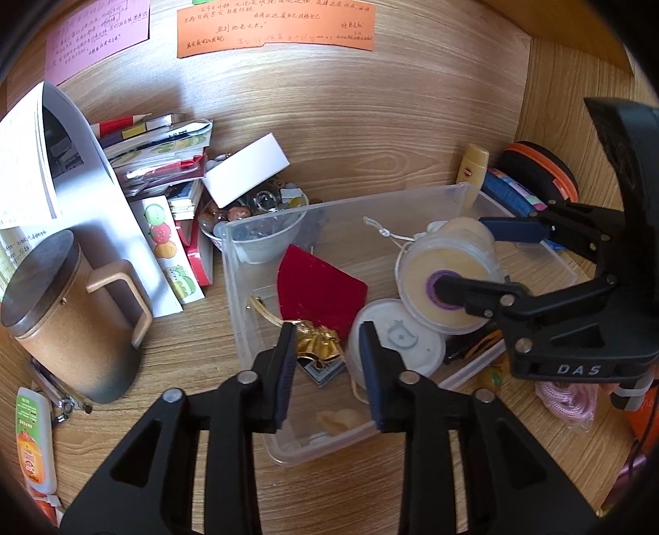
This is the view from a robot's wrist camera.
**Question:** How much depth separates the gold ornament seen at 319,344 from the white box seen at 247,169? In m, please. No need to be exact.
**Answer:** Depth difference is 0.04 m.

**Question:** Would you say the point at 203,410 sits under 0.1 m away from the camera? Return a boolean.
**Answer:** True

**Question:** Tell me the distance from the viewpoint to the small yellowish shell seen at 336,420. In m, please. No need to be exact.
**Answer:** That's 0.15 m.

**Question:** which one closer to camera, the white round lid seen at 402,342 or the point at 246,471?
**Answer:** I'd say the point at 246,471.

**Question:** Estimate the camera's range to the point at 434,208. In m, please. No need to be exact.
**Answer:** Roughly 0.25 m from the viewpoint.

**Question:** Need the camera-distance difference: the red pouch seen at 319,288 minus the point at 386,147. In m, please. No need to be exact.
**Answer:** Depth difference is -0.11 m.

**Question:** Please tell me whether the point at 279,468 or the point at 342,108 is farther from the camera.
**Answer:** The point at 342,108, I'd say.

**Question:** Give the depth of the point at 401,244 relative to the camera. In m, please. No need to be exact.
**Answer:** About 0.25 m.

